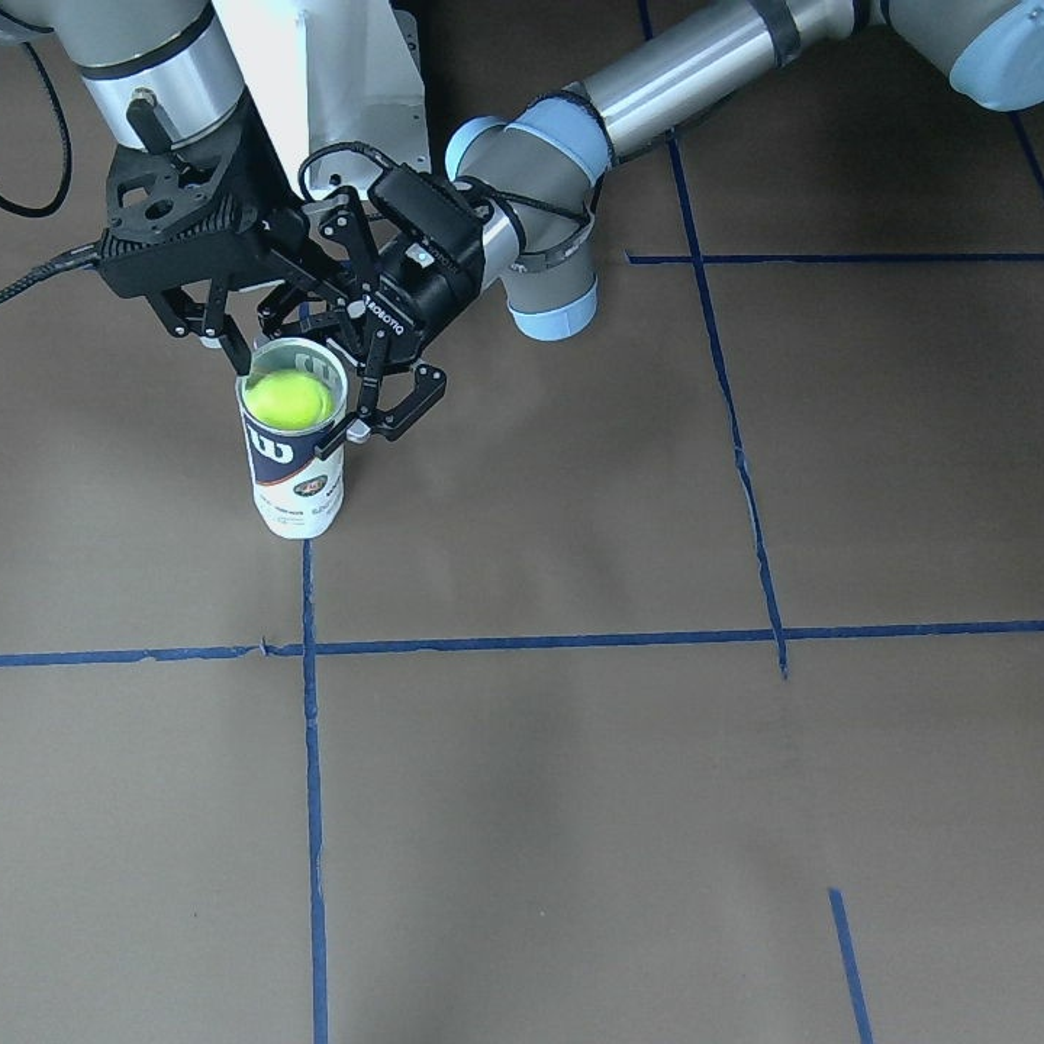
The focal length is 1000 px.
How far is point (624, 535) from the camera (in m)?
0.888
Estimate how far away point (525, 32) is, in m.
1.136
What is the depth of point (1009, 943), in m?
0.763
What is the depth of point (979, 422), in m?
0.960
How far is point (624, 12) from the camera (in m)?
1.163
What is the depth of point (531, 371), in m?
0.960
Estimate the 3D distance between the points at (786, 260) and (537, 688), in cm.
53.4
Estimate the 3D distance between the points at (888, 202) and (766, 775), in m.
0.645
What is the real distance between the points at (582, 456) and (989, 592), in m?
0.374
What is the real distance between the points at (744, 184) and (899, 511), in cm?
39.0
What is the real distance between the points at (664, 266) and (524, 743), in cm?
51.6
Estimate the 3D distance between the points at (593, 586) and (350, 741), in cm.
25.2
